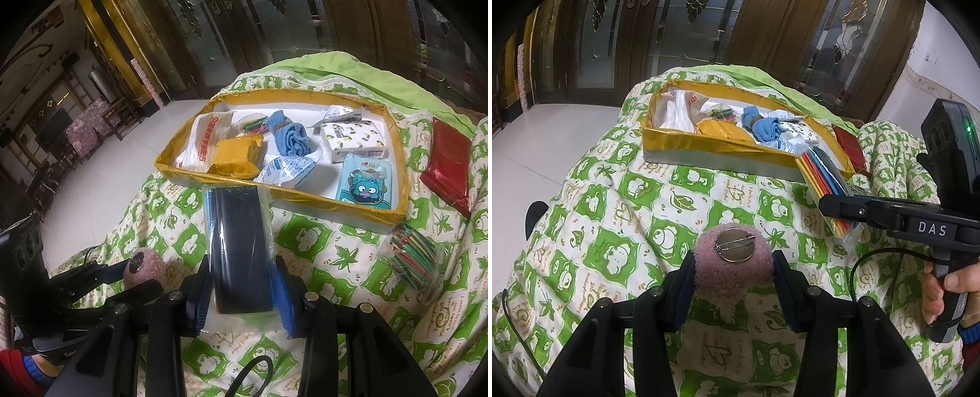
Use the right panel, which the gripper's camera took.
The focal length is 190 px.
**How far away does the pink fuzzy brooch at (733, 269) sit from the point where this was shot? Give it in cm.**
The distance from the camera to the pink fuzzy brooch at (733, 269) is 9.8 centimetres.

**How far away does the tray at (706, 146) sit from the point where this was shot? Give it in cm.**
The distance from the camera to the tray at (706, 146) is 17.8 centimetres.

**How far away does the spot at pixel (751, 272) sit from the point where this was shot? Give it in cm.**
The distance from the camera to the spot at pixel (751, 272) is 10.0 centimetres.

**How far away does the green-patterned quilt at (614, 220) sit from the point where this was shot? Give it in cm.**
The distance from the camera to the green-patterned quilt at (614, 220) is 13.2 centimetres.

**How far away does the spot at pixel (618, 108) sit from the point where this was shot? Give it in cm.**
The distance from the camera to the spot at pixel (618, 108) is 107.4 centimetres.

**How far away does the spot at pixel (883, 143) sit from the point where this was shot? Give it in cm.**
The distance from the camera to the spot at pixel (883, 143) is 31.5 centimetres.

